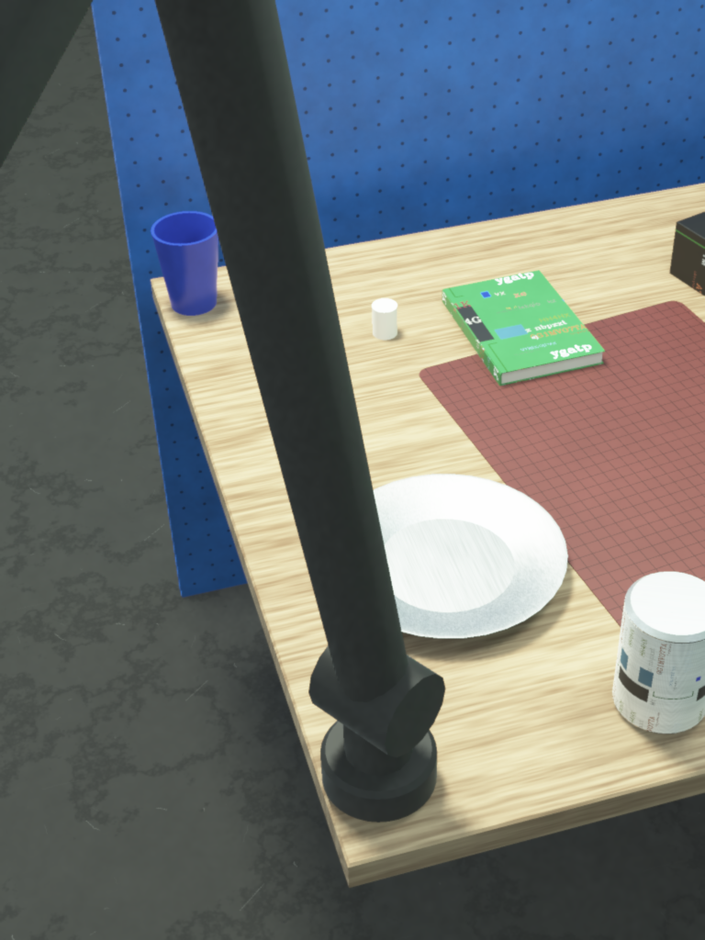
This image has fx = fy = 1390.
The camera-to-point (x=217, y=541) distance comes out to 2.03 m.
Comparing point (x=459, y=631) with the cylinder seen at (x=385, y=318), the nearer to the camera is point (x=459, y=631).
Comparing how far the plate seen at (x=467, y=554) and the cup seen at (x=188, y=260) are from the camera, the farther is the cup.
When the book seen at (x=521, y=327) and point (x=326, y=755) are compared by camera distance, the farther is the book seen at (x=521, y=327).
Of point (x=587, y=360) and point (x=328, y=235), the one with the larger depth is point (x=328, y=235).
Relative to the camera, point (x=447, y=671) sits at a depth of 1.13 m.
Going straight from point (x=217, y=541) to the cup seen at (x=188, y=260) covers 0.63 m.
